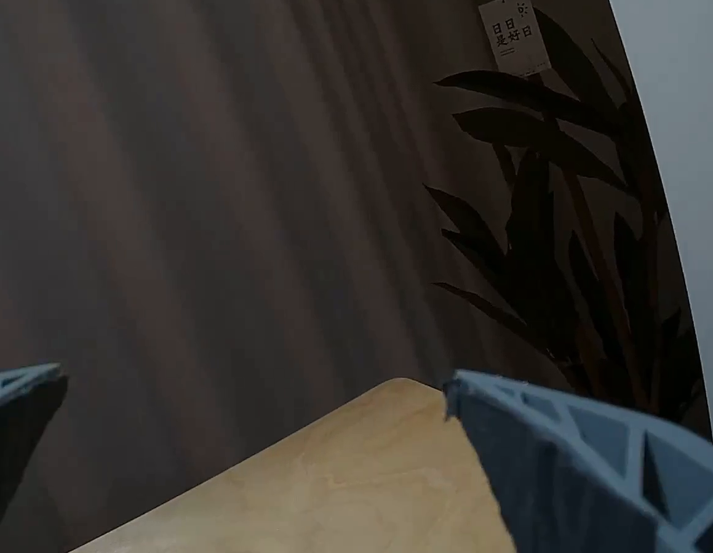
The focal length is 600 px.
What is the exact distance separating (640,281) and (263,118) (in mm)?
664

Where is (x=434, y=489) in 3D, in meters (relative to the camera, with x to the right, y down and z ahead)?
(0.051, 0.135, 0.395)

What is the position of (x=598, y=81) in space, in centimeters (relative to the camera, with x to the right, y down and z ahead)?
(36.4, -28.1, 88.6)

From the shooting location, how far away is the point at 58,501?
897mm

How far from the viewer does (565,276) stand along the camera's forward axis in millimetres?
1039

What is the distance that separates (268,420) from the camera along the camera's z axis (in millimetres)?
1049

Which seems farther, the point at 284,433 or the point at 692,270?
the point at 284,433

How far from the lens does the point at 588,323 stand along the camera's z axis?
107.5 centimetres

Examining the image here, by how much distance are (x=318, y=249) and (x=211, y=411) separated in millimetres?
332

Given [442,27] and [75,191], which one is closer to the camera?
[75,191]

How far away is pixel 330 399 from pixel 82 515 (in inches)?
18.08

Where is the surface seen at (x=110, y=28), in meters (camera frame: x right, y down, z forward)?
(-0.383, -0.390, 0.865)

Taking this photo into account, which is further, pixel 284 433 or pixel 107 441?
pixel 284 433

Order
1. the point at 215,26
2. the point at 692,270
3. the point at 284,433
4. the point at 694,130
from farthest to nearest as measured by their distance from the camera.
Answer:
the point at 284,433 → the point at 215,26 → the point at 692,270 → the point at 694,130

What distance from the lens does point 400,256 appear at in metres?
1.144

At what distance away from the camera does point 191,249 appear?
957 millimetres

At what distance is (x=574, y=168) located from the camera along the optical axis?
902 millimetres

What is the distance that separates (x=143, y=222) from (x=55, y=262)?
0.487 feet

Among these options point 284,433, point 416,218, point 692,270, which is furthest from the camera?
point 416,218

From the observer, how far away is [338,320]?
109.5 cm

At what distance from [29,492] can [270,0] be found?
2.981ft

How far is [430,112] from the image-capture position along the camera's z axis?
1167 millimetres

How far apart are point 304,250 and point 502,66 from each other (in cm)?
44.2
